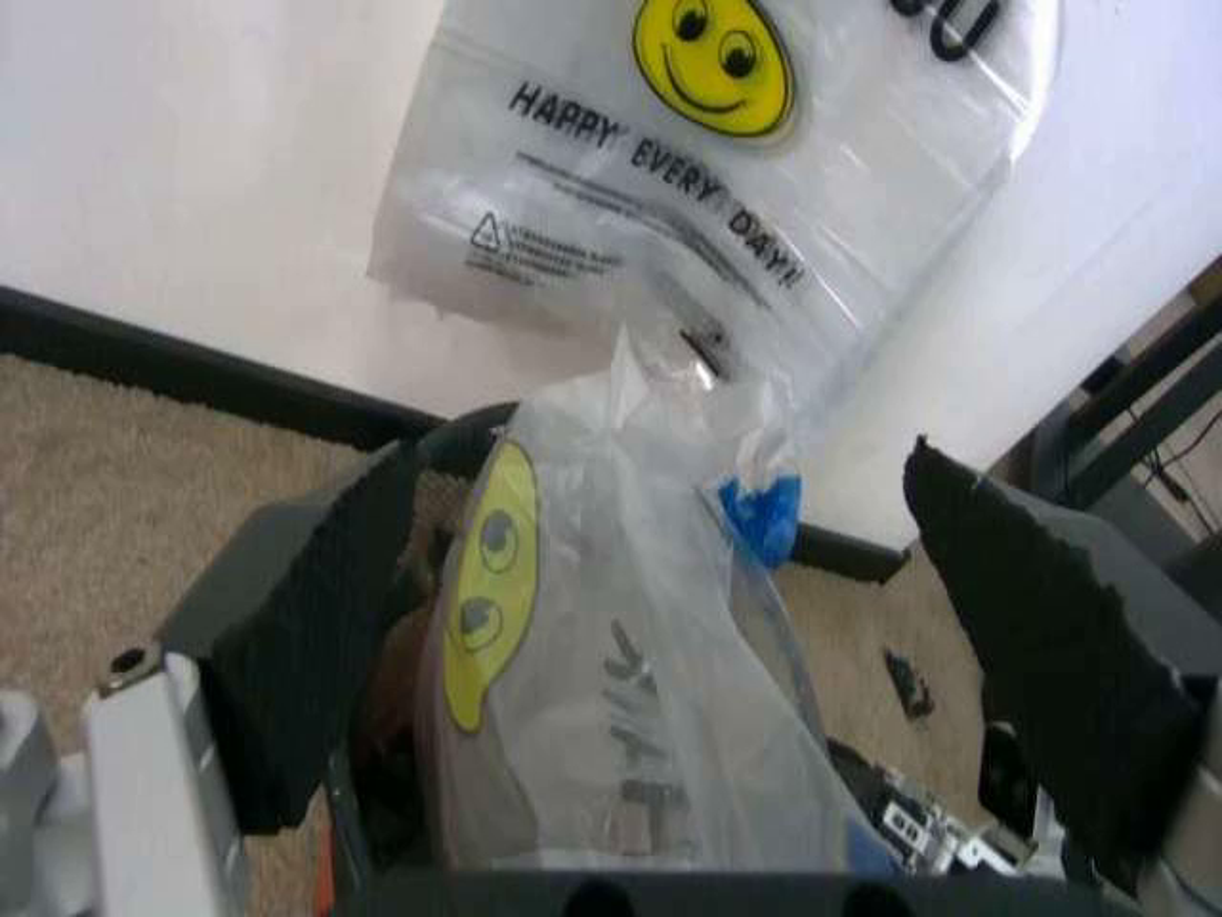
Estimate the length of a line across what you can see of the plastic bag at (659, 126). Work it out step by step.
True size ≈ 30.5 cm
Endpoints: (428, 59), (967, 217)
Size in the image = √((967 - 428)² + (217 - 59)²) = 562 px
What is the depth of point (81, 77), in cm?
36.4
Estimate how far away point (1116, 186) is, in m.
0.495
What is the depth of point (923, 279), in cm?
38.6
